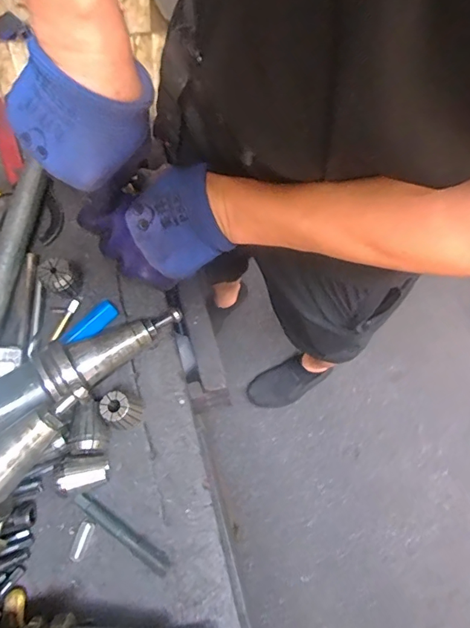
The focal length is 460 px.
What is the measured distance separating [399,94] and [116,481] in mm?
347

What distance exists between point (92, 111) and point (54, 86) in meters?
0.028

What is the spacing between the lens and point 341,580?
1.052m

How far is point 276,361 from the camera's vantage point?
1.215 m

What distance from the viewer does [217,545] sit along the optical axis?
0.364m

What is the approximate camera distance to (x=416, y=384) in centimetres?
120.1

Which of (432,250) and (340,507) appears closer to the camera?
(432,250)

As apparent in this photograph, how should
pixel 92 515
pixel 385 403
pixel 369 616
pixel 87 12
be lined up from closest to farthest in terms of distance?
pixel 87 12 → pixel 92 515 → pixel 369 616 → pixel 385 403

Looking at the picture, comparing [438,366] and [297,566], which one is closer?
[297,566]

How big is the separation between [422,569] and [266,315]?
722 mm

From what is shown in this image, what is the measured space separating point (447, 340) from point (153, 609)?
1104 millimetres

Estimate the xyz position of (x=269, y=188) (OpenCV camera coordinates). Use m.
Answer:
(0.028, -0.103, 0.374)

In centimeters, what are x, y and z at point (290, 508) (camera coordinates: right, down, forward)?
(13.4, 47.2, 111.2)

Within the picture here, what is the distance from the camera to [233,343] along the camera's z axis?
4.224ft

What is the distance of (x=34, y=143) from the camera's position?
32.5cm

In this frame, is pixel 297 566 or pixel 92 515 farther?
pixel 297 566

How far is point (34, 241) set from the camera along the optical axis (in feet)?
1.530

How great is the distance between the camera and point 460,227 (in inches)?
11.79

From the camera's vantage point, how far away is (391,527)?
1.093 metres

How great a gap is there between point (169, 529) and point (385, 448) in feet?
3.001

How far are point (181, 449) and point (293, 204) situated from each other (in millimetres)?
225

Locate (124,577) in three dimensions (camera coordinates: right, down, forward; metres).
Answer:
(-0.087, 0.208, 0.362)

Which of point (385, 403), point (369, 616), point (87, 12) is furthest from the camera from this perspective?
point (385, 403)
